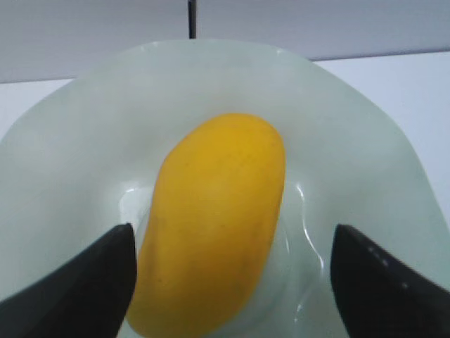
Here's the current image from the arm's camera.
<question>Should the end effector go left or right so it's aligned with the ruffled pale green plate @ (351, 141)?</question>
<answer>Right</answer>
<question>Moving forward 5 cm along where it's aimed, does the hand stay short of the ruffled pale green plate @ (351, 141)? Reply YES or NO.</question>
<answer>YES</answer>
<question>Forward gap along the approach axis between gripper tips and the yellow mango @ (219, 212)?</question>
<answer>About 3.7 cm</answer>
